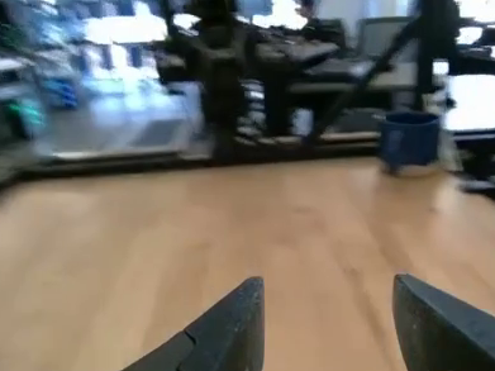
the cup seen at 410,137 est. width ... 87mm
